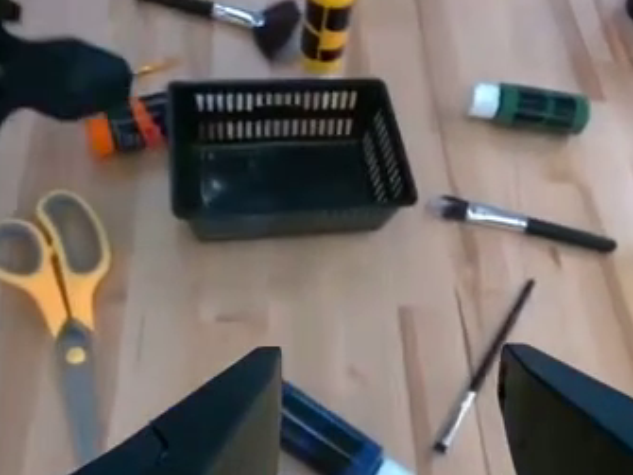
Give me the in-plane correction for aiming the gripper at the orange-red tube at 129,123. In m, please. Count left and down as positive.
(+0.160, -0.005)
how far in front of the tool tip is the orange-red tube at 129,123, along the approach
In m, please.
0.335
